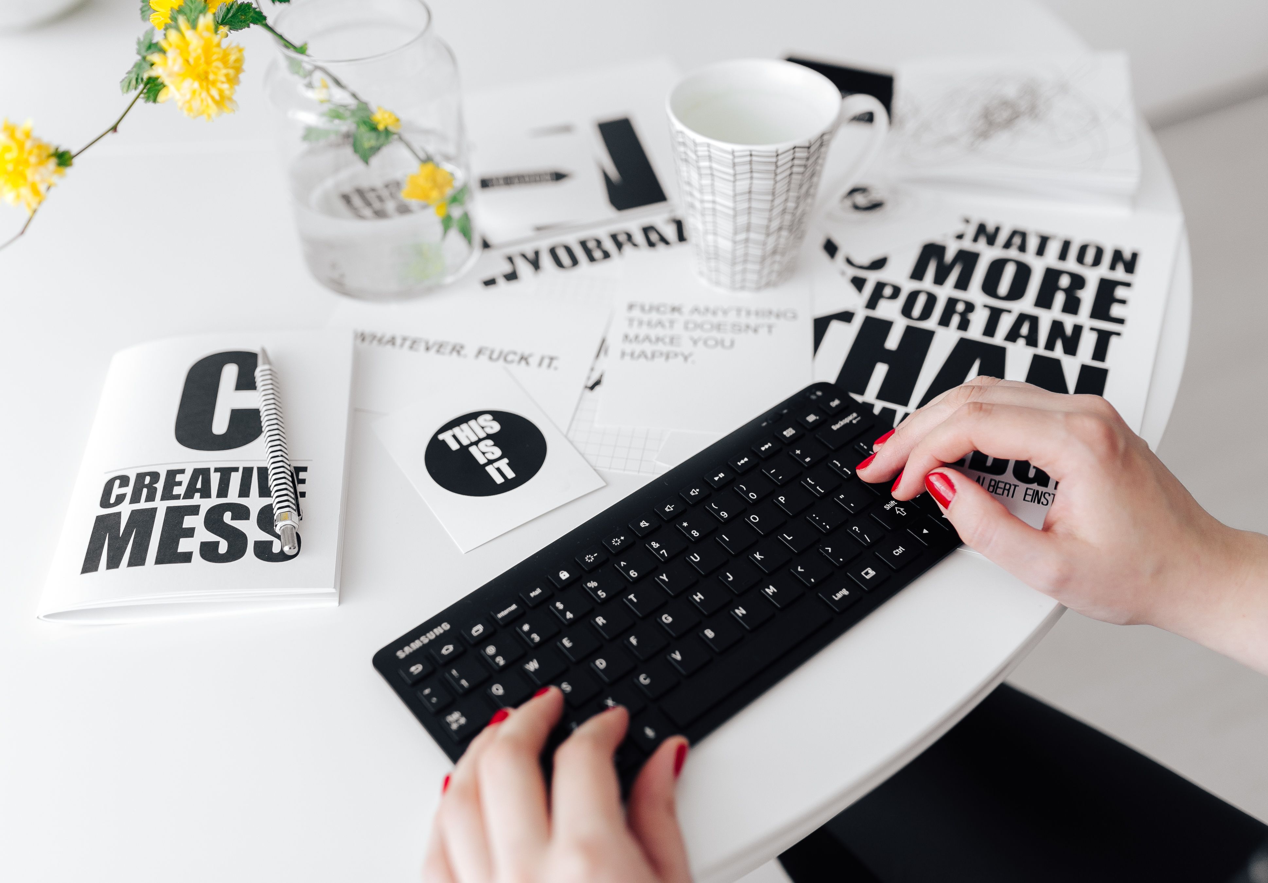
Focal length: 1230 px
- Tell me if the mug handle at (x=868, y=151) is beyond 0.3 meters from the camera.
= yes
